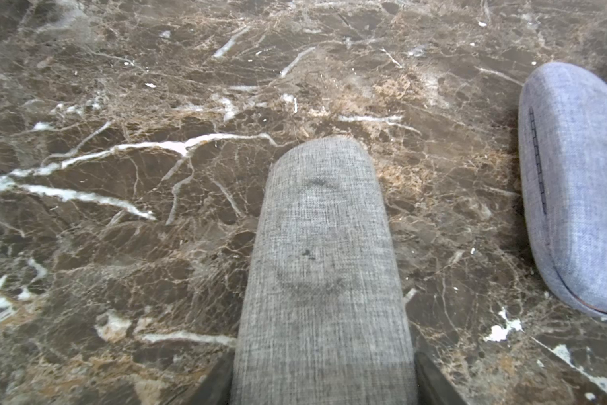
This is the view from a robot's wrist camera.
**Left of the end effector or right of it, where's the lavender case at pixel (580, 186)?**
right

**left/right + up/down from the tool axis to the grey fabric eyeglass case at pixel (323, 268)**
right by 0.0cm, then up by 2.8cm

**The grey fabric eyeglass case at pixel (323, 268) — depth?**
9.8cm

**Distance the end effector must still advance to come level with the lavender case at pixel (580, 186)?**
6.9cm

